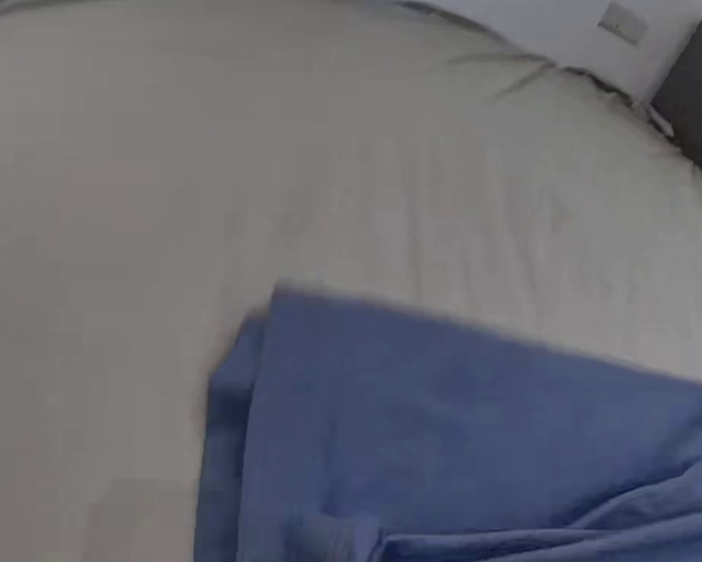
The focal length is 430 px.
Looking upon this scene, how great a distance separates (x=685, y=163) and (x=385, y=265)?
1.169 metres

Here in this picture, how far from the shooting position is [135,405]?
5.94 inches

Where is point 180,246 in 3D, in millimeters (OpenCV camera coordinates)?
(-89, -21, 218)

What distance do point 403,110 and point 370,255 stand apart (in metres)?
0.249

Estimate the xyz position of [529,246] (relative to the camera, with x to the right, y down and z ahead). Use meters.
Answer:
(0.133, -0.031, 0.310)

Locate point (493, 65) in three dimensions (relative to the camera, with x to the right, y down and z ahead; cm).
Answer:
(26.8, -43.2, 76.6)

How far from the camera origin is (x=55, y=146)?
26.5 cm

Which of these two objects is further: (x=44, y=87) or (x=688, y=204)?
(x=688, y=204)

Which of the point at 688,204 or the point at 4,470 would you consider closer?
the point at 4,470

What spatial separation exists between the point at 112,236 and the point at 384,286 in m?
0.150

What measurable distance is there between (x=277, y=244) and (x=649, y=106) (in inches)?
63.58

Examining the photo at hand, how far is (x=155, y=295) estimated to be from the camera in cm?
19.1

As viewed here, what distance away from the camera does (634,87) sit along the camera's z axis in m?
1.288

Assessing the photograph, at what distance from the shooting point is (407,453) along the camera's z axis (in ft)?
0.541

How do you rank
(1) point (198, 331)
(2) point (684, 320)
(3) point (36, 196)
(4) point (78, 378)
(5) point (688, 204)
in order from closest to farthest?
(4) point (78, 378) → (1) point (198, 331) → (3) point (36, 196) → (2) point (684, 320) → (5) point (688, 204)

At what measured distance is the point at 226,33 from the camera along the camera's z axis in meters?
0.510

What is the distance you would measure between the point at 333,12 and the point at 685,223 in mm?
698

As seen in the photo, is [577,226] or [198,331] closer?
[198,331]

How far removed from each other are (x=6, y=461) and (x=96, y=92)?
33.7 cm

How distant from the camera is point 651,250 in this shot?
39.9cm

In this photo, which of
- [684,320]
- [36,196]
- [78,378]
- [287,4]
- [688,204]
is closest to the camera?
[78,378]

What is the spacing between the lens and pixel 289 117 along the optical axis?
35.5 cm

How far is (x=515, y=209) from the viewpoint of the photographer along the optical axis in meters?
0.345
